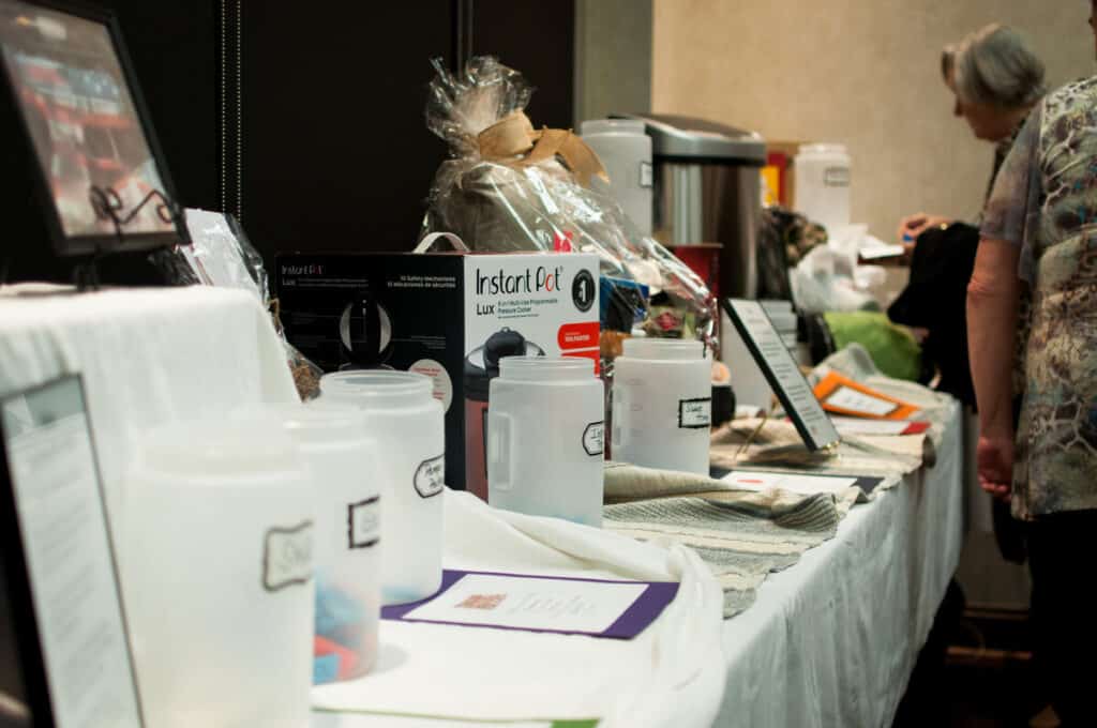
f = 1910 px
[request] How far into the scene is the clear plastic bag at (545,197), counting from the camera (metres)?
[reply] 2.821 m
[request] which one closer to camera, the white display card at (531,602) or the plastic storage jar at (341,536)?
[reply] The plastic storage jar
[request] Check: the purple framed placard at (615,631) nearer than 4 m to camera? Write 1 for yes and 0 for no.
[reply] 1
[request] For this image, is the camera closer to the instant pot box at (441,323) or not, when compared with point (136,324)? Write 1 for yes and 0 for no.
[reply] 0
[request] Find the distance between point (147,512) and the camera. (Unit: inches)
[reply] 59.3 in
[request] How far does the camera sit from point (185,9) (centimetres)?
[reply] 251.2 cm
